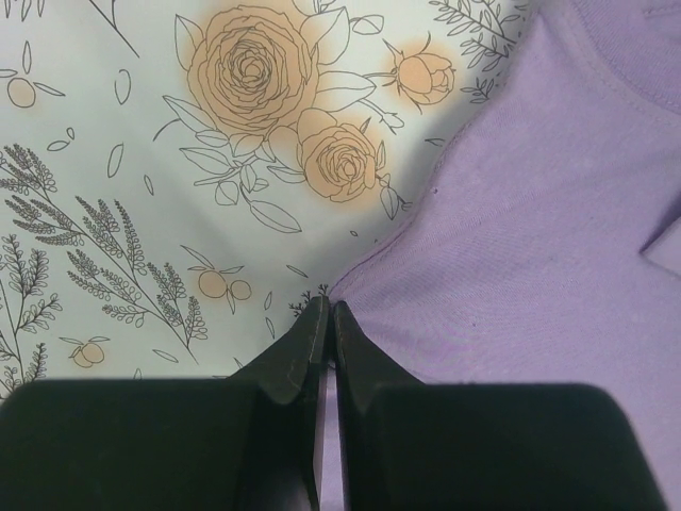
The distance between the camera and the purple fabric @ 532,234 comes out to 6.0 in.
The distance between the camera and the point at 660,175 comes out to 5.8 in.
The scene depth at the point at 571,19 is 5.1 in.
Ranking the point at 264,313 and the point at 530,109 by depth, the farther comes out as the point at 264,313.
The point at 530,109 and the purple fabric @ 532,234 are 1.7 in apart.
